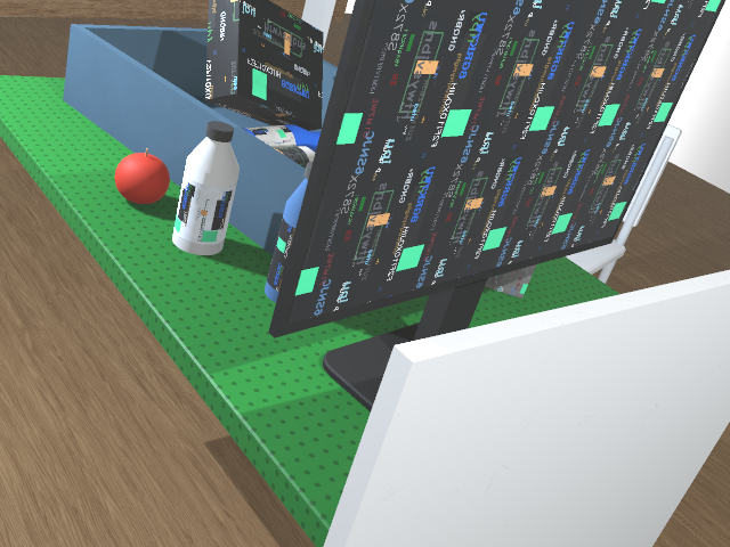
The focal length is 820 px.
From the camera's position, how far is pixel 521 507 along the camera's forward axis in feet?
2.65

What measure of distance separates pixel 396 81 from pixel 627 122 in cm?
38.4

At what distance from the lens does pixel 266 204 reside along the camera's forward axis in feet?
3.31

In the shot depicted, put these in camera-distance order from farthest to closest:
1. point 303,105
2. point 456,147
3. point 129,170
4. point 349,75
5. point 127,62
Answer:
point 303,105 → point 127,62 → point 129,170 → point 456,147 → point 349,75

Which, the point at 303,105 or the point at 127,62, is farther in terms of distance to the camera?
the point at 303,105

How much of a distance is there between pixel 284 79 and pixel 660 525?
0.86 m

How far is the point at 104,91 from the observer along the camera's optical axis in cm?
119.1

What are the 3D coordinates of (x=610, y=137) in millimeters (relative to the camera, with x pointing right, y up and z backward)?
(254, 141, -844)

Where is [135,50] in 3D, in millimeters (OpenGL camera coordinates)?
(-366, 356, -1302)

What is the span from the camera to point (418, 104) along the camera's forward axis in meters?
0.59

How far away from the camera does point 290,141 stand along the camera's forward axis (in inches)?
48.75

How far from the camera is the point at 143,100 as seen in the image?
1.13 metres

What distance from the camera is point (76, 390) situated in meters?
1.99

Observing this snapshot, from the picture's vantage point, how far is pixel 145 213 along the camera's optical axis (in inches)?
40.29

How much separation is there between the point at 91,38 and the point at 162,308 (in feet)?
1.76

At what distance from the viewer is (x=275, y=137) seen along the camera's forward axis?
121.9 centimetres

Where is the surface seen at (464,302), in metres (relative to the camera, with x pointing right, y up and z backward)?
(0.102, -0.030, -0.834)

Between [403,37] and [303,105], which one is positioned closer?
[403,37]

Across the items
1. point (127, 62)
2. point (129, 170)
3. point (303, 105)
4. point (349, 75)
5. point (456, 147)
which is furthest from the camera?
point (303, 105)

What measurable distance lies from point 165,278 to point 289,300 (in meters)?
0.34

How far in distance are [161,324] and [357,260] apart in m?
0.29

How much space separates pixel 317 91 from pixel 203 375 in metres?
0.65
